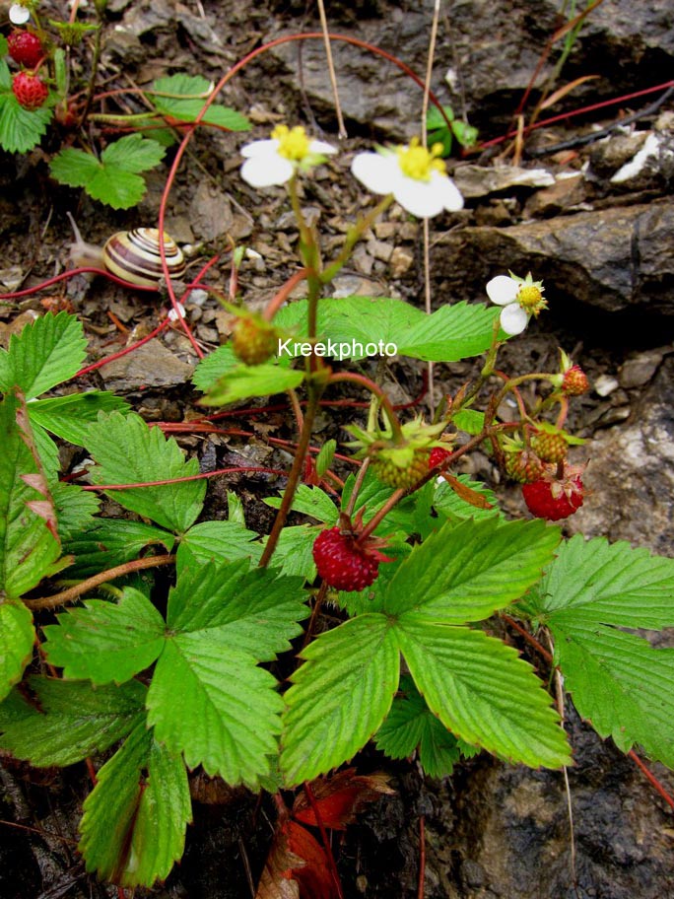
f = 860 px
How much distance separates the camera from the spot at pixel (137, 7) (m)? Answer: About 0.275m from the camera.
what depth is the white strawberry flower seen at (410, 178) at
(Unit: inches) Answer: Maybe 4.5in.
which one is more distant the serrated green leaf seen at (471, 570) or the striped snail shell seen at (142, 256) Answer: The striped snail shell is more distant.
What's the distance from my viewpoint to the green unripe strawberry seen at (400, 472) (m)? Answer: Maybe 0.134m.
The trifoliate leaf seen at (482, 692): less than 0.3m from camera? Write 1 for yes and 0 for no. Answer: 1
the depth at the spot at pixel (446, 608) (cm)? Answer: Roughly 14.2cm from the viewpoint.
